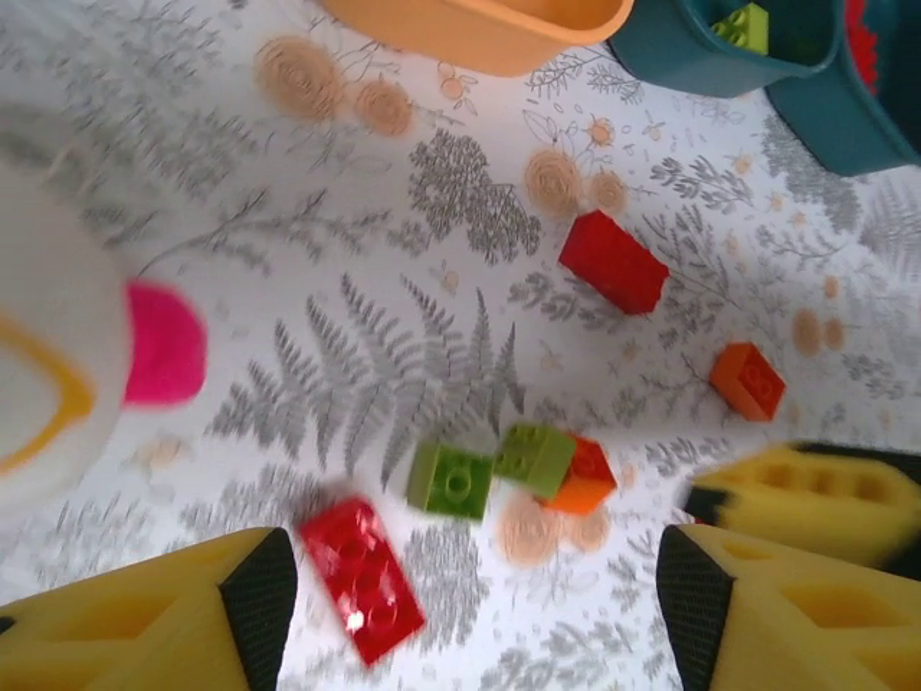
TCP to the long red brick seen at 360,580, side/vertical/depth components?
0.046 meters left / 0.119 meters down / 0.098 meters forward
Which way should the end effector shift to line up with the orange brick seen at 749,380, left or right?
right
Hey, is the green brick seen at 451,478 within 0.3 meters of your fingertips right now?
yes
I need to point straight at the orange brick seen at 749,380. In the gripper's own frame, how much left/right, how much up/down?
0.183 meters right / 0.108 meters down
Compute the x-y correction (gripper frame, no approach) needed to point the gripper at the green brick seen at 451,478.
0.009 meters left / 0.096 meters down
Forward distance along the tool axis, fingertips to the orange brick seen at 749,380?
0.251 meters
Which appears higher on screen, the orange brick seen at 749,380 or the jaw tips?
the orange brick seen at 749,380
